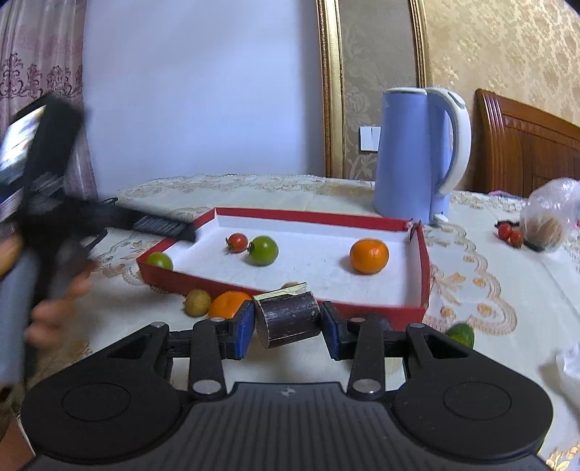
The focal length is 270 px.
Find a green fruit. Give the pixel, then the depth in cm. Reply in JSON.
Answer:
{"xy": [159, 259], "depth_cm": 29.5}

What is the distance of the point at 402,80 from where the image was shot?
811 mm

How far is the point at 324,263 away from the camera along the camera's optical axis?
0.33 metres

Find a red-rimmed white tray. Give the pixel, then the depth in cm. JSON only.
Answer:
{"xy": [312, 216], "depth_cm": 39.4}

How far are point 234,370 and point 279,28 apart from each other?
3.737ft

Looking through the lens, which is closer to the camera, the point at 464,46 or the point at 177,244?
the point at 177,244

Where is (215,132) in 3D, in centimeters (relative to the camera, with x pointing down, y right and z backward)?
(-43.1, -30.9, -105.9)

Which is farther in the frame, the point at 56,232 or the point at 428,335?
the point at 56,232

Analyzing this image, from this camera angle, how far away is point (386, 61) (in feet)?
2.60

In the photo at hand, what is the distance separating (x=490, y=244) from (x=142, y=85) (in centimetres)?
138.3

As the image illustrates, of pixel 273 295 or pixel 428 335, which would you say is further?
pixel 273 295

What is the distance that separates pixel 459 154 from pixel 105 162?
4.870 feet

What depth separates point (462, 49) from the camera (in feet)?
2.43

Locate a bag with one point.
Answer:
(550, 216)

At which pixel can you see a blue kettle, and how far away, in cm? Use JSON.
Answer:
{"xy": [417, 155], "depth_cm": 39.1}

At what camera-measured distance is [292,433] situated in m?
0.04

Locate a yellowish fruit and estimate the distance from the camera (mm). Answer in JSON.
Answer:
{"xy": [197, 302], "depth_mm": 240}

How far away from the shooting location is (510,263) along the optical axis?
28.8cm

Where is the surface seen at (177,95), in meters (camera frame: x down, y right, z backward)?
(-0.613, -0.486, -1.003)

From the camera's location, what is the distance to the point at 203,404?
0.05 metres

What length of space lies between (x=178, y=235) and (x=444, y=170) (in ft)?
1.32

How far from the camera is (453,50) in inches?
29.58

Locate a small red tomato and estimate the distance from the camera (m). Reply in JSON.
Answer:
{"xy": [237, 242], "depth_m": 0.350}
